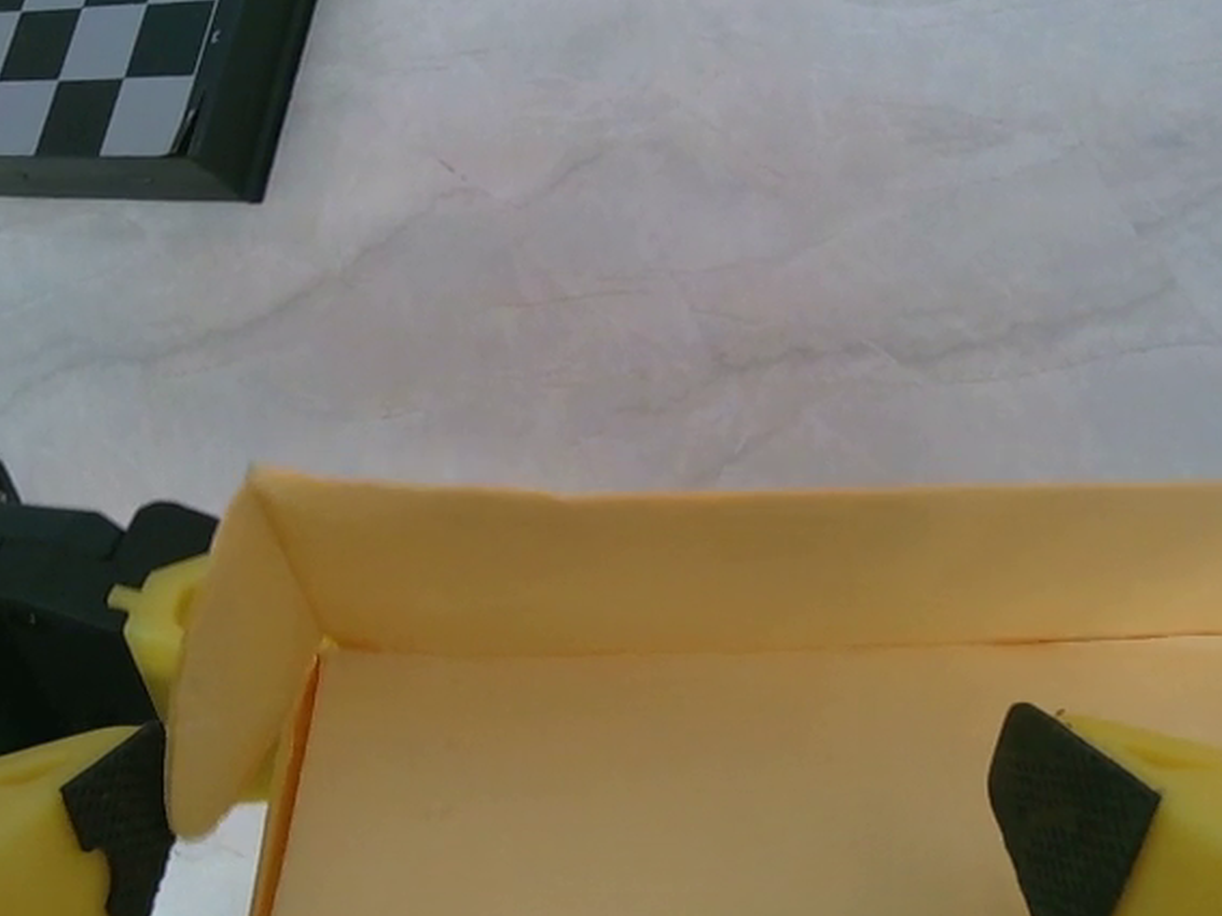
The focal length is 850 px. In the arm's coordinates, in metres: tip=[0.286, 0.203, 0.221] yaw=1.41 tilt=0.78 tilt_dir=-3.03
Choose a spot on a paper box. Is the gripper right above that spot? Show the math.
Paper box: pixel (613, 725)
Going straight down, the gripper lands at: (605, 760)
Gap right in the picture ≈ 0.000 m
Gap up in the picture ≈ 0.004 m
Picture right, in the arm's axes = (cos(yaw), sin(yaw)) = (cos(1.41), sin(1.41)) = (0.160, 0.987)
Picture up, in the arm's axes = (-sin(yaw), cos(yaw)) = (-0.987, 0.160)
Move = gap right · picture right + gap up · picture up = 0.000 · (0.160, 0.987) + 0.004 · (-0.987, 0.160) = (-0.004, 0.001) m
Goal = tip + move = (0.286, 0.203) + (-0.004, 0.001) = (0.282, 0.204) m
Distance to move = √((-0.004)² + 0.001²) = 0.004 m
Lined up (within 0.02 m)? 0.004 < 0.02, so yes
